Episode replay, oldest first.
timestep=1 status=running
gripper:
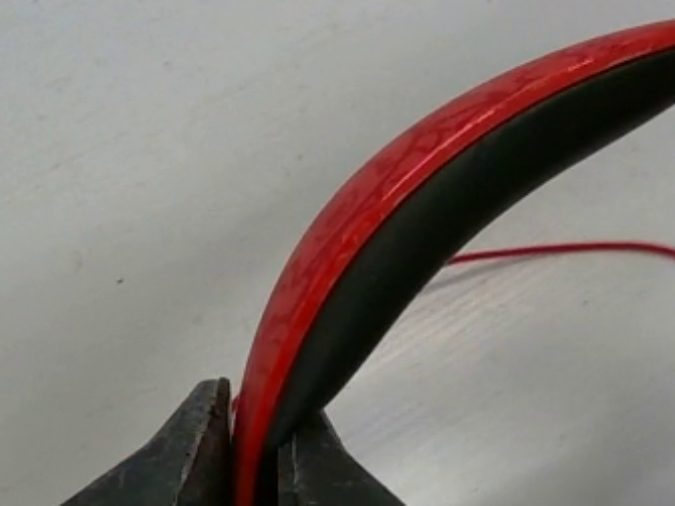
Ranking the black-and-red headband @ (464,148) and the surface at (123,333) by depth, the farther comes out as the surface at (123,333).
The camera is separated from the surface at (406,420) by 29.3 centimeters.
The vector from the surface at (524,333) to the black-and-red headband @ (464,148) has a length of 20.6 centimeters.
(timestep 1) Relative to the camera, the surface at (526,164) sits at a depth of 11.5 centimeters.
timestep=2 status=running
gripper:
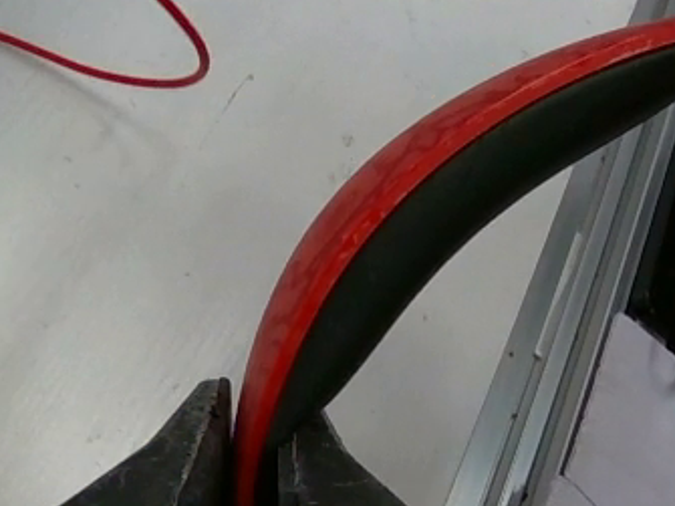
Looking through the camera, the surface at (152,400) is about 26.5 centimeters away.
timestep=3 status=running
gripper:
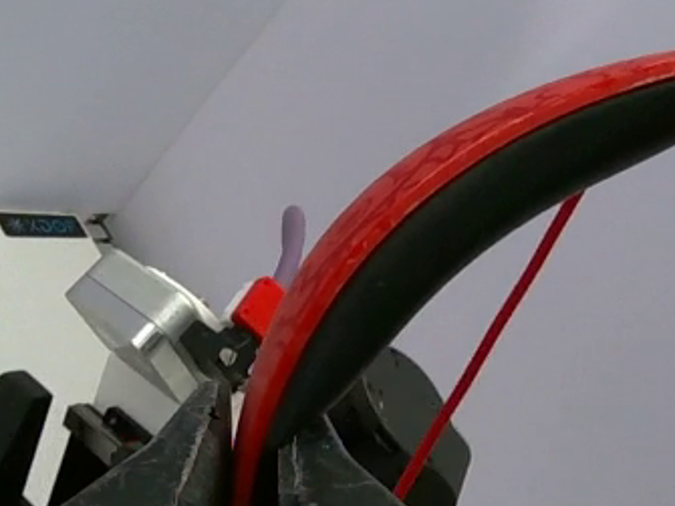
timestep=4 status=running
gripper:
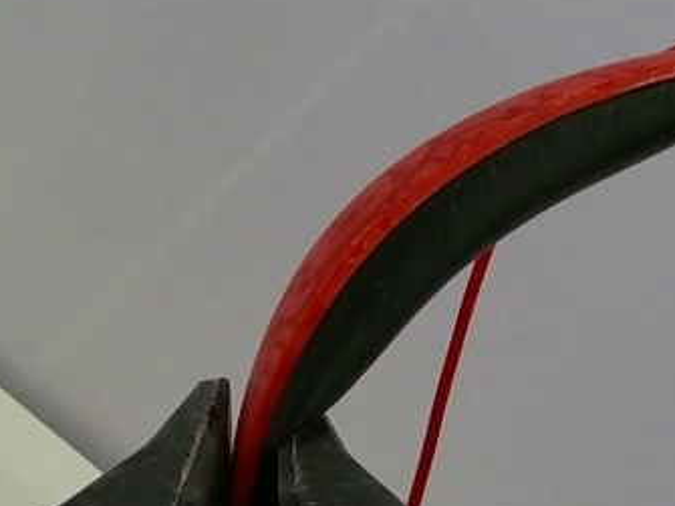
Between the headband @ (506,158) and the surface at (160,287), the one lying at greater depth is the surface at (160,287).
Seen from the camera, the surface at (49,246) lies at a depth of 59.0 centimeters.
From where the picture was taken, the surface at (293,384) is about 11.3 centimeters away.
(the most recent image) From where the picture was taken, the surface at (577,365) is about 57.4 centimeters away.
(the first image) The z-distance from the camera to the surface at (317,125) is 32.8 centimeters.
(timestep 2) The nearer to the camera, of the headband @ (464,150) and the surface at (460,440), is the headband @ (464,150).
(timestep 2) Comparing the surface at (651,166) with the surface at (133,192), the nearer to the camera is the surface at (133,192).
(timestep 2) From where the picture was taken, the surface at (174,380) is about 27.1 centimeters away.
